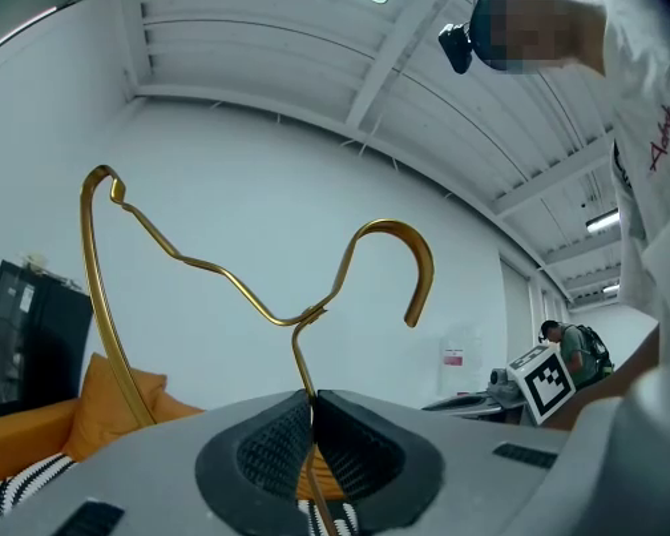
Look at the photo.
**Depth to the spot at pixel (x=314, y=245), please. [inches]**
About 47.4 inches.

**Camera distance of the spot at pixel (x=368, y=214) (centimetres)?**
About 145.7 centimetres.

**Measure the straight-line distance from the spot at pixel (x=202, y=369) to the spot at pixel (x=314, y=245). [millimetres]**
About 908 millimetres.

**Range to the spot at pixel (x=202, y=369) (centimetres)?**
About 74.8 centimetres.

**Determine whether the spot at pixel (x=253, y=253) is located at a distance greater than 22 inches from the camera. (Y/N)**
Y.

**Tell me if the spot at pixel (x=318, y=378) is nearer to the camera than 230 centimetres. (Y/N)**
Y.

